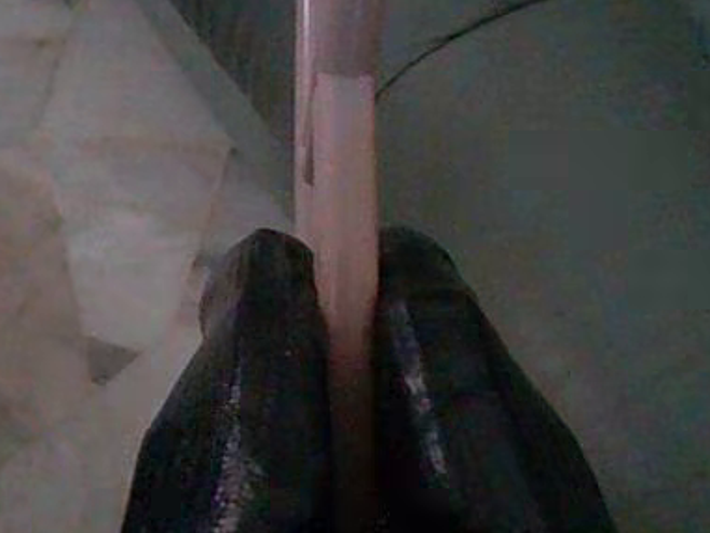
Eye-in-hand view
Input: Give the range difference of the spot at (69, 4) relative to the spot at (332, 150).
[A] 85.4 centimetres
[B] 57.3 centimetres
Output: A
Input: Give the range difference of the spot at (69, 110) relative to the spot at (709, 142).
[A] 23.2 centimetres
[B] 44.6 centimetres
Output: B
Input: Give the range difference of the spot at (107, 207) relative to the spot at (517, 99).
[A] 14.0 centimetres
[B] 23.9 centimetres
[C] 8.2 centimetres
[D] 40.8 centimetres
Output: D
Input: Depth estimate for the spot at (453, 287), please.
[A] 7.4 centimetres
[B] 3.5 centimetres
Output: A
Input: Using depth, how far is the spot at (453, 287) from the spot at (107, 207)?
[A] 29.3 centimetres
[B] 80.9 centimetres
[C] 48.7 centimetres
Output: B
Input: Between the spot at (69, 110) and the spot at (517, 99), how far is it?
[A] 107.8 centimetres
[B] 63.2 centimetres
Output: B
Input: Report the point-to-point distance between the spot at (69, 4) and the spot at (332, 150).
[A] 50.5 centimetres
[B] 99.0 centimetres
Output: B
